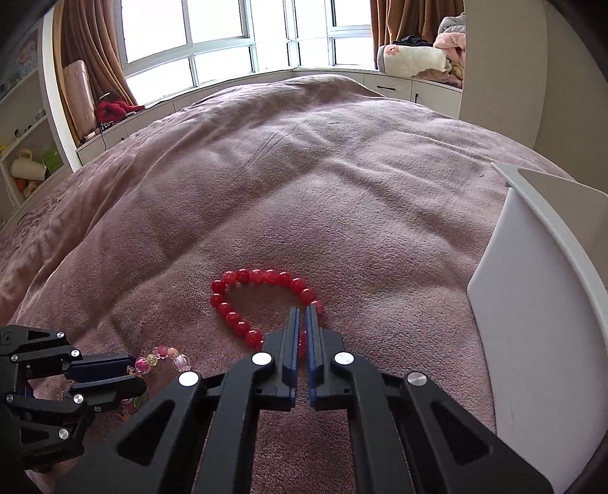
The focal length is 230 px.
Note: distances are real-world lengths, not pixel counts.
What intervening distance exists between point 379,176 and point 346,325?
160 millimetres

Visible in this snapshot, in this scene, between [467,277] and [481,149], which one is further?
[481,149]

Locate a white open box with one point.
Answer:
(539, 288)

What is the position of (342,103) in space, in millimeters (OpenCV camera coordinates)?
(84, -324, 425)

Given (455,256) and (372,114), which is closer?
(455,256)

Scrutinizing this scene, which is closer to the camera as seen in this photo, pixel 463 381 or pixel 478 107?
pixel 463 381

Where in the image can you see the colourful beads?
[167,356]

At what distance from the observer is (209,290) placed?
0.489 ft

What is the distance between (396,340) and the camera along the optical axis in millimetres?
118

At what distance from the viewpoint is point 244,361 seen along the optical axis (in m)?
0.074

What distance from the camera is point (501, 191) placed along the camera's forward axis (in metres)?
0.198

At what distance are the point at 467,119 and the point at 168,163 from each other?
109.6cm

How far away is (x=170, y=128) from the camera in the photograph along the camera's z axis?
0.345 m

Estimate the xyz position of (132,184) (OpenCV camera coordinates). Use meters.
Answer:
(-0.243, -0.096, 0.254)

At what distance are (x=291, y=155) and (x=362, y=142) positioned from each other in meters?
0.104

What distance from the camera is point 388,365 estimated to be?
109 mm

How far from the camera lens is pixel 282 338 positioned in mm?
92

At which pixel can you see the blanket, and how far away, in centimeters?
(304, 171), 24.2 centimeters

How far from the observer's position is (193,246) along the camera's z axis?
0.590 feet

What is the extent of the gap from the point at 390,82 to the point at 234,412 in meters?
1.622
